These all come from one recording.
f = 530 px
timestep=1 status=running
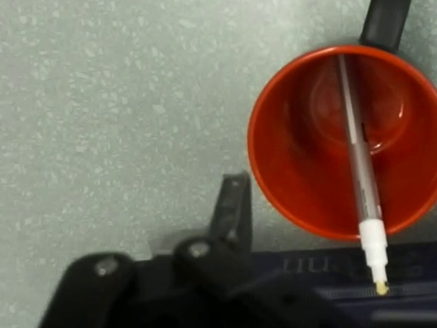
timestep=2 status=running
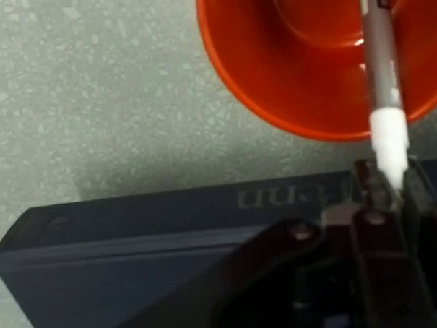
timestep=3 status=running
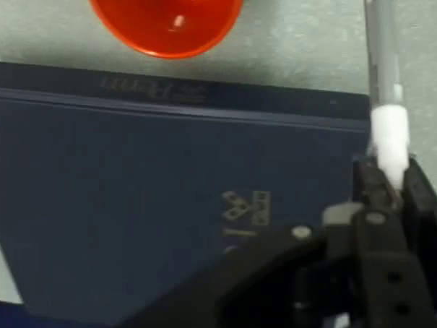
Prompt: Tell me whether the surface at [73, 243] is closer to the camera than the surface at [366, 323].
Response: no

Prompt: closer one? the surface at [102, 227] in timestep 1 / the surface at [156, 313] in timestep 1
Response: the surface at [156, 313] in timestep 1

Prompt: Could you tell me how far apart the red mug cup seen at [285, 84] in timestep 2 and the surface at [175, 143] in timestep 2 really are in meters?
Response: 0.097 metres

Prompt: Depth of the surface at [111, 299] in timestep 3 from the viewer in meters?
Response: 0.503 metres

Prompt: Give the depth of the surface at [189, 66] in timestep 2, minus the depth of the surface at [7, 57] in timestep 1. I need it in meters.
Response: -0.090 metres

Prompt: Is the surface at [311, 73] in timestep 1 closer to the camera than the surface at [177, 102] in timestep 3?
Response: yes

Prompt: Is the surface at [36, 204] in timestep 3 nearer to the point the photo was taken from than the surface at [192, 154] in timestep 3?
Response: no

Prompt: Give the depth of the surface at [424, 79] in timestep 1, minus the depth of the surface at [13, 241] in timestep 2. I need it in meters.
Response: -0.050 metres

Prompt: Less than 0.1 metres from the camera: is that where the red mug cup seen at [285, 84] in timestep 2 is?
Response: no

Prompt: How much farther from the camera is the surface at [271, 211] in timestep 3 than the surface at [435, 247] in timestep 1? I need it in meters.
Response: 0.127 metres

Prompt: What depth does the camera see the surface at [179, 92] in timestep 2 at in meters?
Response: 0.272 metres

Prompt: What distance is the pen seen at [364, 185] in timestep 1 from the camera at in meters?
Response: 0.236 metres

